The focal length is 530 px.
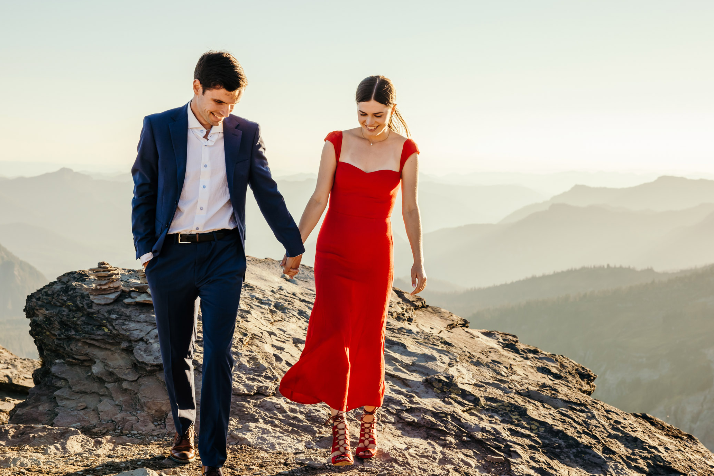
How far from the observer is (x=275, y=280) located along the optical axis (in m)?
6.80

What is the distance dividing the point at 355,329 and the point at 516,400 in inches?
91.2

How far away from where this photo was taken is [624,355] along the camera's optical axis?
2457 centimetres

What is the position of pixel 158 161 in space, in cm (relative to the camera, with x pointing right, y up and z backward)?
(-106, 41, -279)

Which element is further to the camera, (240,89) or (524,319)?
(524,319)

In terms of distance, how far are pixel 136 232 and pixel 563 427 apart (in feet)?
13.0

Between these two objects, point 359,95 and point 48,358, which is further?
point 48,358

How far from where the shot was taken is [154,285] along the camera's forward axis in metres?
2.83

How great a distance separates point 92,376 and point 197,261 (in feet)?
7.54

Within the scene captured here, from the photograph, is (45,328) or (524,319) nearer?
(45,328)

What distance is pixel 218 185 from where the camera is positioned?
2.83 metres

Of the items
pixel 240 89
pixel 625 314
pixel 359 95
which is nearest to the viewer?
pixel 240 89

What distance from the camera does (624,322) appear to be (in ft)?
98.3

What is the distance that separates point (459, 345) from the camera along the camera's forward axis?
640cm

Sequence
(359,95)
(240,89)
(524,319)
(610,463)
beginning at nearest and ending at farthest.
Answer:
(240,89)
(359,95)
(610,463)
(524,319)

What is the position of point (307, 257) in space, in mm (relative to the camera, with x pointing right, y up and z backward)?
(-2330, -915, -24362)

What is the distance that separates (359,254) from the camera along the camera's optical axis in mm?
3555

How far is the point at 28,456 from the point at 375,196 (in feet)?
8.72

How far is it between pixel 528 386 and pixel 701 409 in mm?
16257

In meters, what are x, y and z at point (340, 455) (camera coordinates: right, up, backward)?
(-0.11, -1.39, -3.34)

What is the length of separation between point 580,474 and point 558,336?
32.1 m

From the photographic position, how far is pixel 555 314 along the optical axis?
3661 centimetres

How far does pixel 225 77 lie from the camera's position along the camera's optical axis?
2.63 meters
